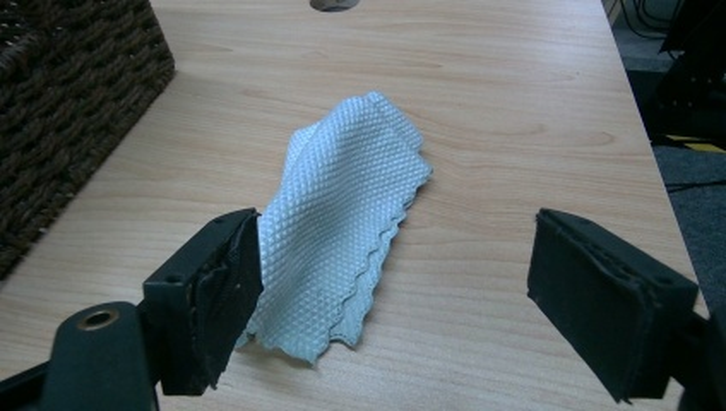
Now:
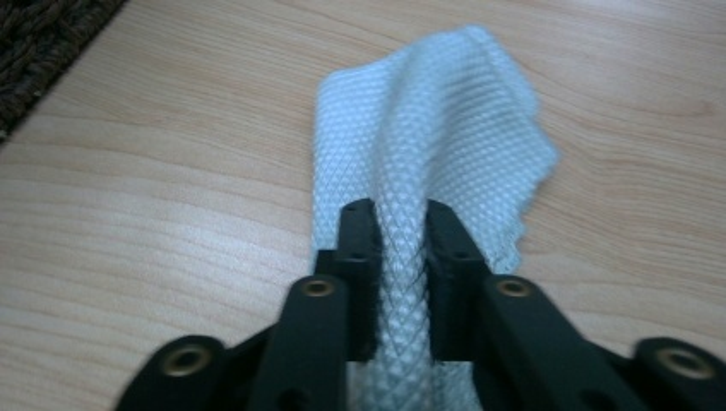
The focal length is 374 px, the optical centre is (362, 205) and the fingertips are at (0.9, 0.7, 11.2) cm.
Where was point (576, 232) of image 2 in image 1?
[447, 212]
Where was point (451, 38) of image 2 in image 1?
[354, 101]
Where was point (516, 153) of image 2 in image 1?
[401, 168]
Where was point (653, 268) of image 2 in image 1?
[499, 228]
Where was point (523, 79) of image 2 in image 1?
[409, 122]
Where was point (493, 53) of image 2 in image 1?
[385, 108]
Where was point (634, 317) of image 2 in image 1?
[485, 259]
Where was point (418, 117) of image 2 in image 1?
[314, 154]
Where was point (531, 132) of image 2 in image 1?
[414, 154]
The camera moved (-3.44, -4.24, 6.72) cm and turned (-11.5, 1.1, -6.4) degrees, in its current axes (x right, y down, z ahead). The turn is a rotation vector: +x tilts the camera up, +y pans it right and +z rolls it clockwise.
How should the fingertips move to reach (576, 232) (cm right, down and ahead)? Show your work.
Same point in image 1: (447, 212)
Lens distortion: small
With the camera's turn undone = (447, 212) rotated by (11.5, -1.1, 6.4) degrees = (444, 146)
Disparity in x = 444 − 576 = -132 px
Pixels from centre = 444 − 362 = 82 px
Depth = (focal length × move right − pixels from centre × move ahead) ÷ disparity = (374 × (-3.44) − 82 × 6.72) ÷ (-132) = (-1286.56 − 551.04) ÷ (-132) = -1837.6 ÷ (-132) = 13.9 cm
Right of the camera = (x − centre x) × depth ÷ focal length = (576 − 362) × 13.9 ÷ 374 = 8.0 cm
Down from the camera = (y − centre y) × depth ÷ focal length = (232 − 205) × 13.9 ÷ 374 = 1.0 cm
Offset = (right, down, depth) − fingertips = (8.0, 1.0, 13.9) − (0.9, 0.7, 11.2) = (7.1, 0.3, 2.7) cm
If I closed now, would that point be between the fingertips? no
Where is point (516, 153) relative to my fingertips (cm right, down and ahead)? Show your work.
Same point in image 1: (401, 168)
Lens distortion: small
With the camera's turn undone = (401, 168) rotated by (11.5, -1.1, 6.4) degrees = (403, 94)
Disparity in x = 403 − 516 = -113 px
Pixels from centre = 403 − 362 = 41 px
Depth = (focal length × move right − pixels from centre × move ahead) ÷ disparity = (374 × (-3.44) − 41 × 6.72) ÷ (-113) = (-1286.56 − 275.52) ÷ (-113) = -1562.08 ÷ (-113) = 13.8 cm
Right of the camera = (x − centre x) × depth ÷ focal length = (516 − 362) × 13.8 ÷ 374 = 5.7 cm
Down from the camera = (y − centre y) × depth ÷ focal length = (153 − 205) × 13.8 ÷ 374 = -1.9 cm
Offset = (right, down, depth) − fingertips = (5.7, -1.9, 13.8) − (0.9, 0.7, 11.2) = (4.8, -2.6, 2.6) cm
If I closed now, would that point be between the fingertips? no
